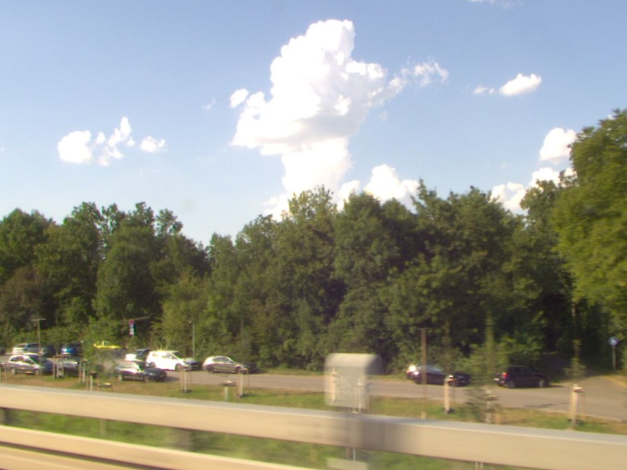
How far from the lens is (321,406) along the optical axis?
3.63 meters

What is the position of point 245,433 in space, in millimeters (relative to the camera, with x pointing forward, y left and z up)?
(27482, 2872, -8052)

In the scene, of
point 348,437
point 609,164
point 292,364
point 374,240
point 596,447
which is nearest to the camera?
point 348,437

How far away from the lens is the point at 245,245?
6747cm

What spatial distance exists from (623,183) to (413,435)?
888 inches

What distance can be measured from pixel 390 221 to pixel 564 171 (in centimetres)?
3033

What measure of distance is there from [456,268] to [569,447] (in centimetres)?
2995

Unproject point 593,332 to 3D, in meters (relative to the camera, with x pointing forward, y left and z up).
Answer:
(59.50, -25.71, -8.55)

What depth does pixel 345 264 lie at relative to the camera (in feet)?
168

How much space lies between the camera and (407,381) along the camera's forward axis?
155 ft

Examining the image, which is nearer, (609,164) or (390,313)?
(609,164)

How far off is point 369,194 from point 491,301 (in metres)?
12.8

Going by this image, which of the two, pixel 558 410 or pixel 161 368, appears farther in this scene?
pixel 161 368

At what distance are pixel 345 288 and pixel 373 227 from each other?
8.40m

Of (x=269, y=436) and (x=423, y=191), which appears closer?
(x=269, y=436)

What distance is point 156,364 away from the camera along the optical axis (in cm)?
5711

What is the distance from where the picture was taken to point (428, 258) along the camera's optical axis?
54146 millimetres

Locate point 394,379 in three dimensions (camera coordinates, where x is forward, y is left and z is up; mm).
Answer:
(48458, -6094, -10303)

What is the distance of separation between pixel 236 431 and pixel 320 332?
87.2ft

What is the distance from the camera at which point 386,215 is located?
181 ft

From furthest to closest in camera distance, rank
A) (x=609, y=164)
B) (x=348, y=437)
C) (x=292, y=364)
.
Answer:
1. (x=292, y=364)
2. (x=609, y=164)
3. (x=348, y=437)

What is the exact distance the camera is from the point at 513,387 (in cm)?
4386

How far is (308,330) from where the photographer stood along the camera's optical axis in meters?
55.1
